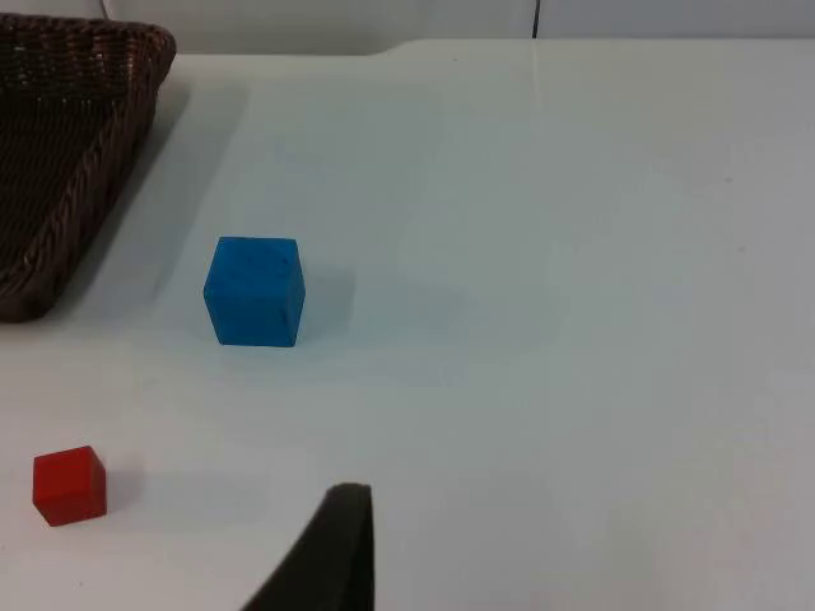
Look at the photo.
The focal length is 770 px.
Judging by the image, how wide do you think the small red cube at [70, 484] is?
A) 3.8 centimeters
B) 8.2 centimeters
C) 12.1 centimeters
D) 5.6 centimeters
Answer: A) 3.8 centimeters
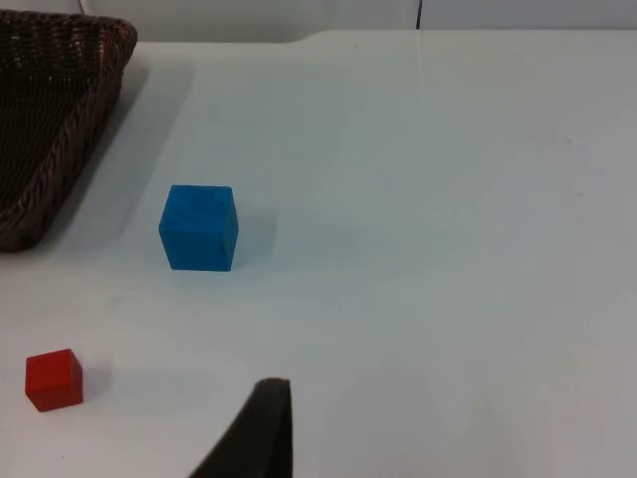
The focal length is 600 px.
Judging by the image, how wide do you think the red block is?
A) 3.8 centimeters
B) 0.5 centimeters
C) 1.0 centimeters
D) 2.0 centimeters
Answer: A) 3.8 centimeters
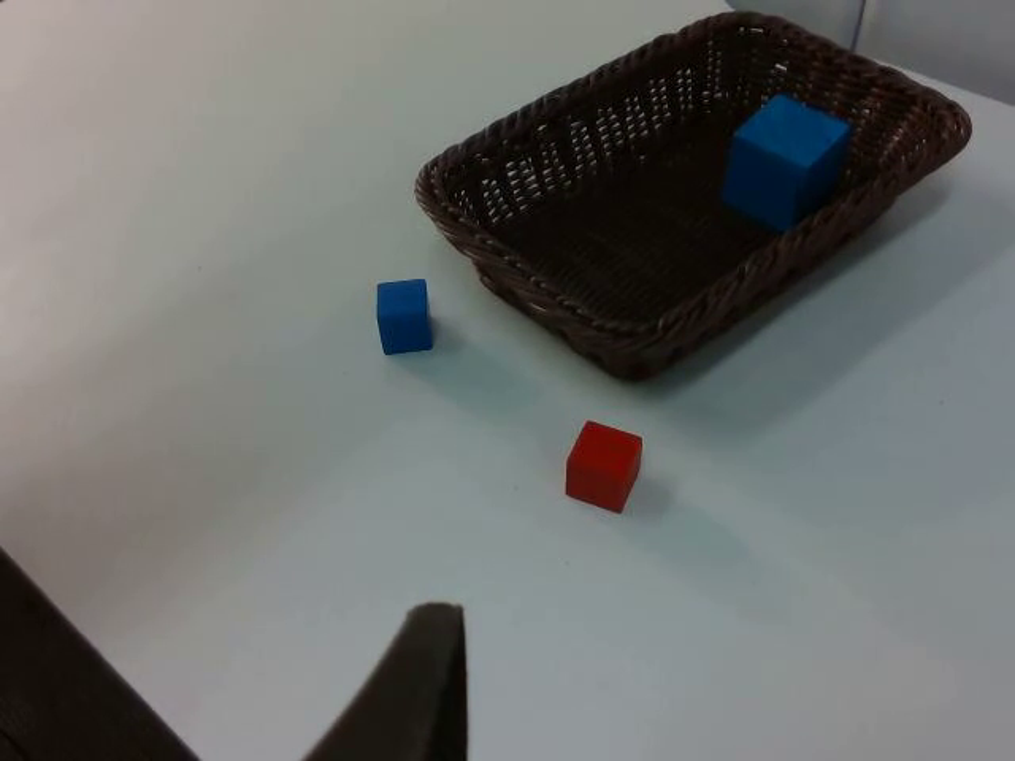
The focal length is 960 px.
Judging by the image, how wide do you think the small blue cube at [403, 316] is?
A) 2.8 centimeters
B) 7.1 centimeters
C) 4.4 centimeters
Answer: A) 2.8 centimeters
